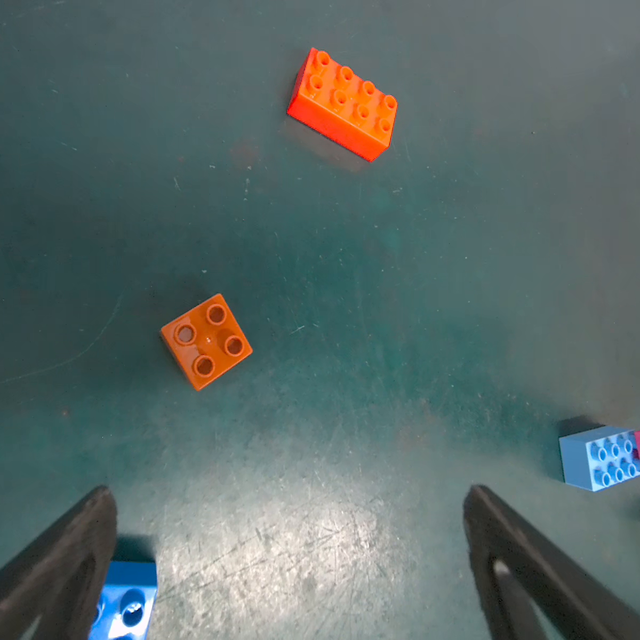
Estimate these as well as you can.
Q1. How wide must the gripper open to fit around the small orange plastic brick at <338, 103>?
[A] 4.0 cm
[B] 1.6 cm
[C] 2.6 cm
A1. [A]

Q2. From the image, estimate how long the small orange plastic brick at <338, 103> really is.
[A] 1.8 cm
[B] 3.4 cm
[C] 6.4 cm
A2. [C]

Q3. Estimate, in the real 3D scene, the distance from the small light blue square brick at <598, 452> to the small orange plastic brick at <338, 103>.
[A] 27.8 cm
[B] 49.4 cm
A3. [A]

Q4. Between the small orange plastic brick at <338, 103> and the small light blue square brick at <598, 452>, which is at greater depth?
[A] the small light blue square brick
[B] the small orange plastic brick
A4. [A]

